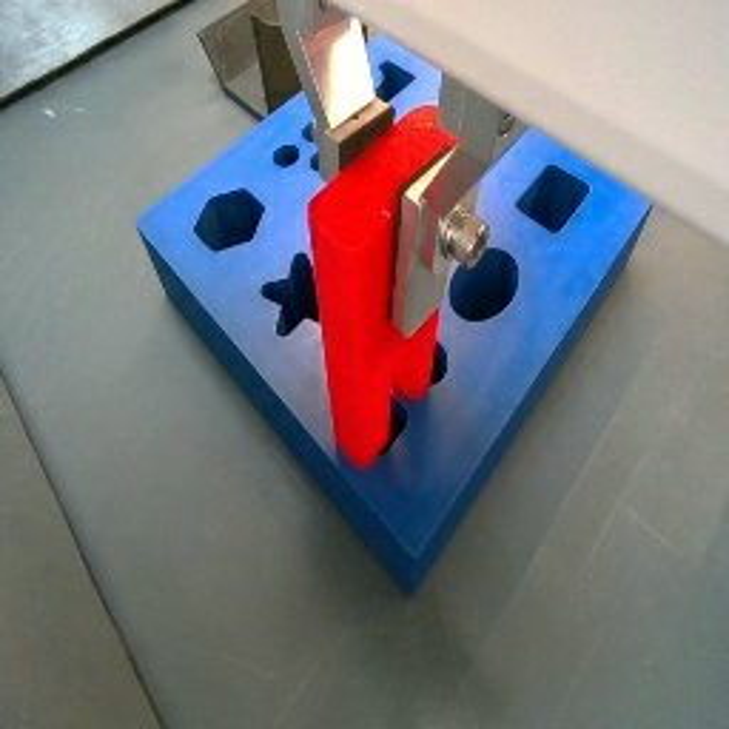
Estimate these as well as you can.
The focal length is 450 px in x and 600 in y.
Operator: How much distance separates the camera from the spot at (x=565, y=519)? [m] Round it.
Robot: 0.23 m
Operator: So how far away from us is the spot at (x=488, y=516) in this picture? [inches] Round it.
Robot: 9 in
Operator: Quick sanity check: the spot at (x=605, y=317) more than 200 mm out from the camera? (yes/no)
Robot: yes
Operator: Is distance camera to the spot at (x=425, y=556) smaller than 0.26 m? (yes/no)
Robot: yes
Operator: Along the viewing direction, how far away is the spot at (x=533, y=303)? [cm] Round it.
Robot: 23 cm
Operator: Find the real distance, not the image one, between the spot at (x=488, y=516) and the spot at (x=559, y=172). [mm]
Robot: 168 mm
